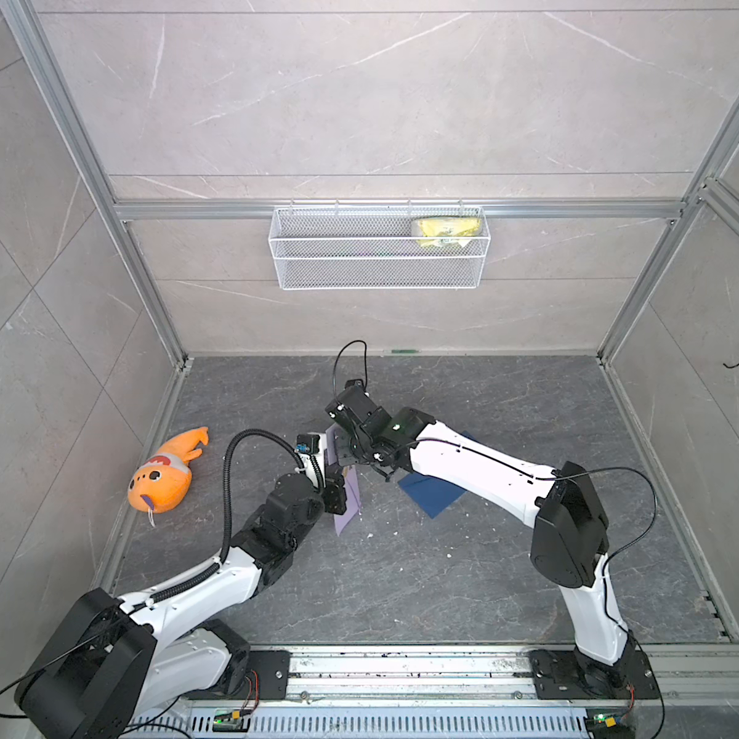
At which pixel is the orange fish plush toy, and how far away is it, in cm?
(159, 484), 88.4 cm
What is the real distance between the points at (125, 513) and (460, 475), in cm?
79.6
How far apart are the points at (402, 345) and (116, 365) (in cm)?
69.9
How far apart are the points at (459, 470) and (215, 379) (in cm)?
81.8
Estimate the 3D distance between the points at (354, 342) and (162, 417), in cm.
72.3
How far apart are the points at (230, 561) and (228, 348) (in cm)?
79.4
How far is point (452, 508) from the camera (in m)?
0.949
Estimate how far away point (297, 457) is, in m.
0.717
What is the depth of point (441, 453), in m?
0.579
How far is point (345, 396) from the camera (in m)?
0.663
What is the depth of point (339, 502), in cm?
75.2
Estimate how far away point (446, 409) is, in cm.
111.9
